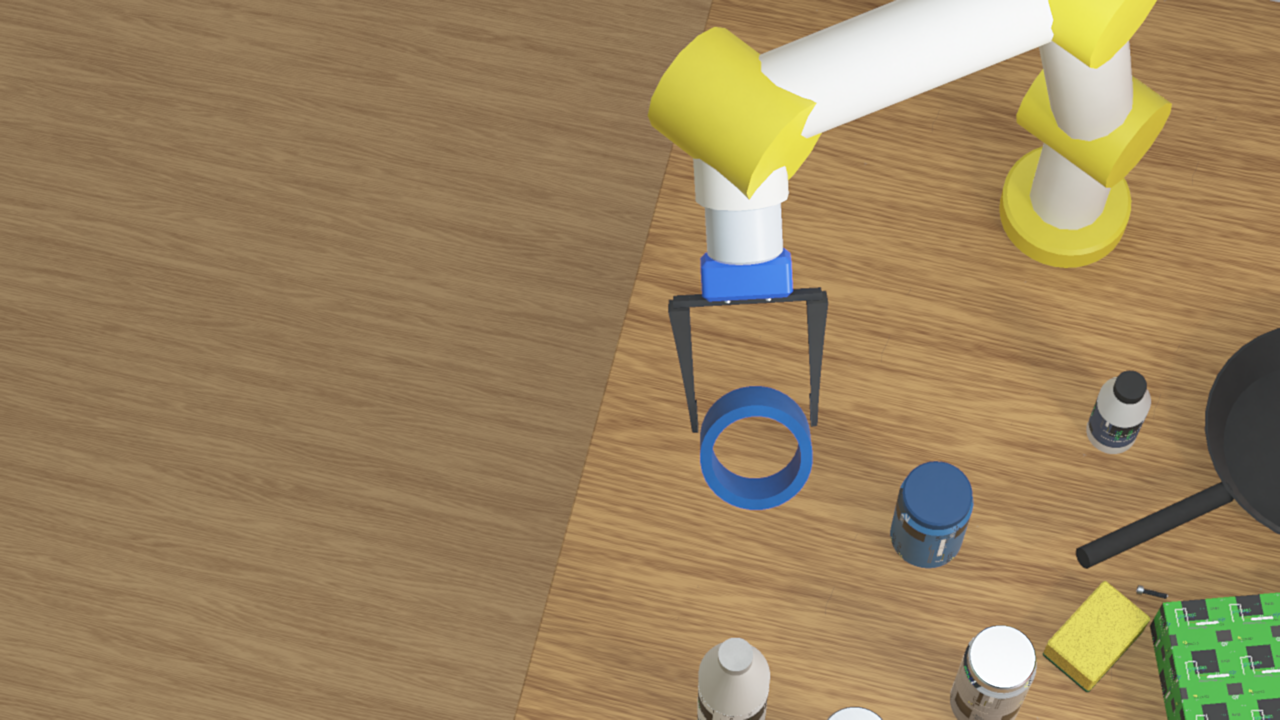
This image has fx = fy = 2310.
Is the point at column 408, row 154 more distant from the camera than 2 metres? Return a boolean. True
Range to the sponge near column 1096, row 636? 2.15 metres.
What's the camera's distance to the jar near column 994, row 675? 2.03 metres.
